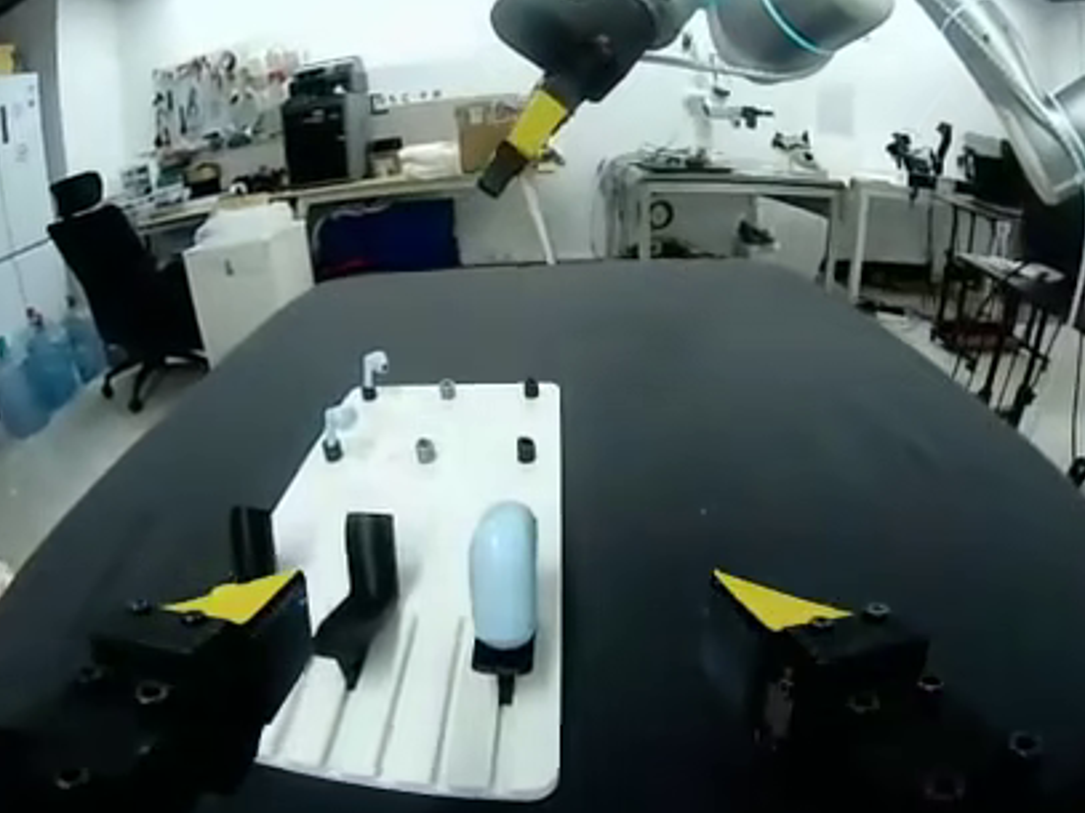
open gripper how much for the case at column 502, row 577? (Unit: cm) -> 2.2cm
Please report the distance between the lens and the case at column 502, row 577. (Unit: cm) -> 17.8cm
